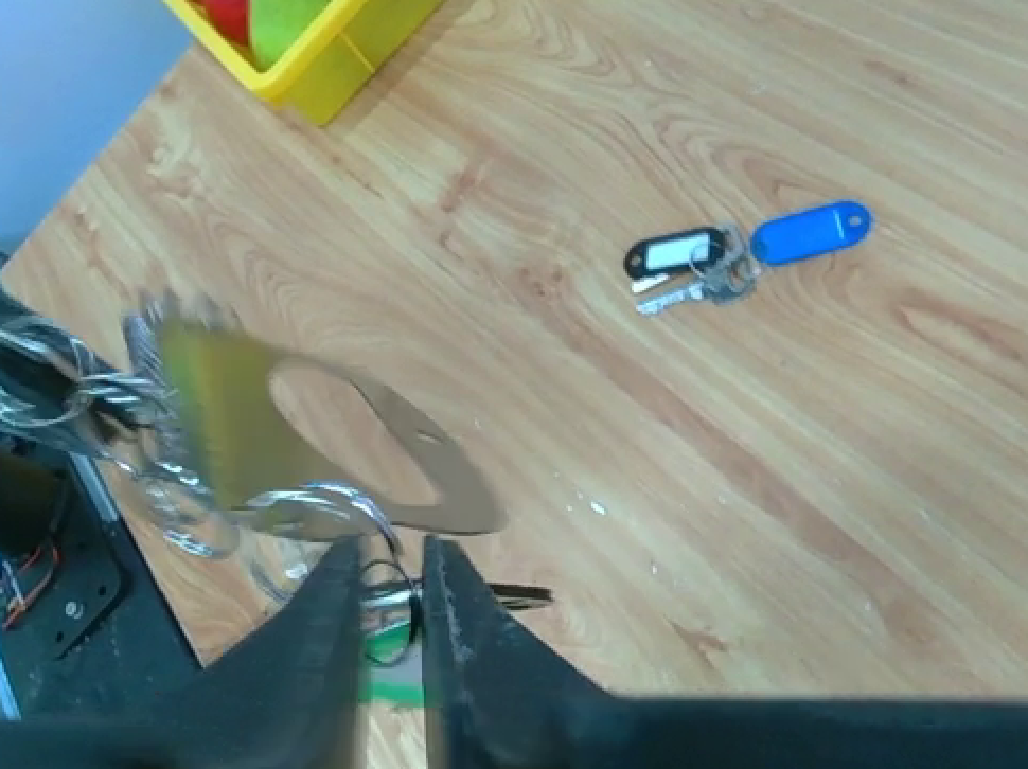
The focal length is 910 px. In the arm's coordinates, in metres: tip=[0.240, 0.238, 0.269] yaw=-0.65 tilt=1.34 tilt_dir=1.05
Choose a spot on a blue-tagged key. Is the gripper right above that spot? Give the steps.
Blue-tagged key: at (823, 229)
Spot straight below the gripper: (704, 735)
Gap right in the image ≈ 0.081 m
Gap up in the image ≈ 0.204 m
Image right, in the arm's axes = (cos(yaw), sin(yaw)) = (cos(-0.65), sin(-0.65)) = (0.796, -0.605)
Image up, in the arm's axes = (-sin(yaw), cos(yaw)) = (0.605, 0.796)
Move = gap right * image right + gap up * image up = 0.081 * (0.796, -0.605) + 0.204 * (0.605, 0.796) = (0.188, 0.113) m
Goal = tip + move = (0.240, 0.238) + (0.188, 0.113) = (0.428, 0.351) m
Distance to move = sqrt(0.188^2 + 0.113^2) = 0.219 m
Lined up (within 0.02 m)? 0.219 >= 0.02, so no
